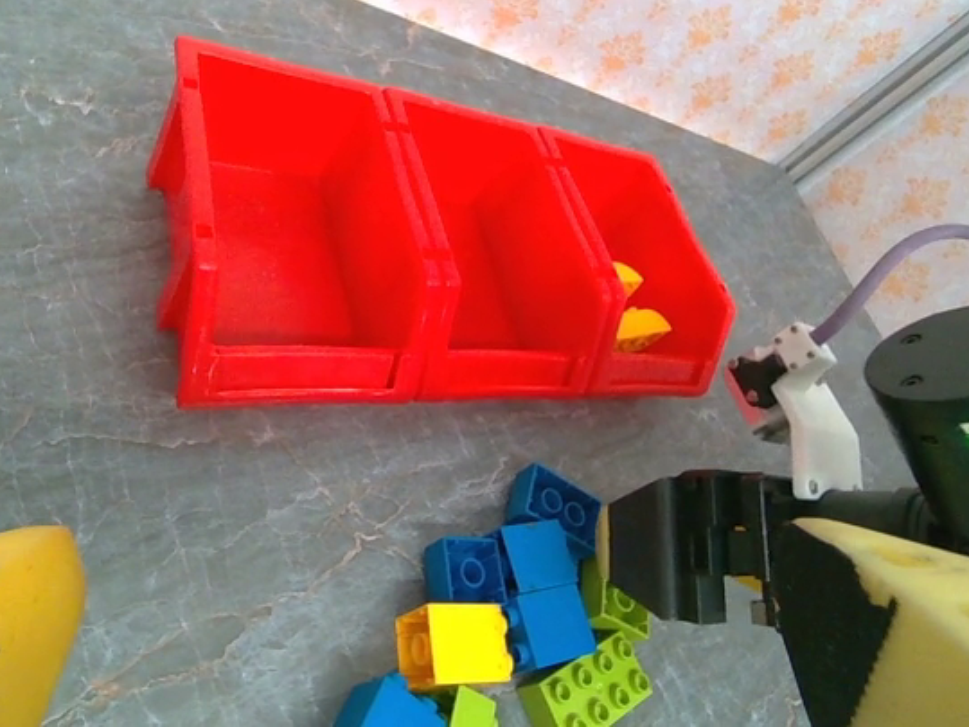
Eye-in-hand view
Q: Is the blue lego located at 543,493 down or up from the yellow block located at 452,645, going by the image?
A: up
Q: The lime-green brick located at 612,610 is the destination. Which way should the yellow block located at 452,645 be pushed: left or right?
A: right
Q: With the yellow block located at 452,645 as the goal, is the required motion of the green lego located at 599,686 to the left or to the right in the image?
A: left
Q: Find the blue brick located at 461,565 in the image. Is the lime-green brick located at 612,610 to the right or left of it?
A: right
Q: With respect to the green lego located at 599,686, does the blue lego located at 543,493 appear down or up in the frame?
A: up
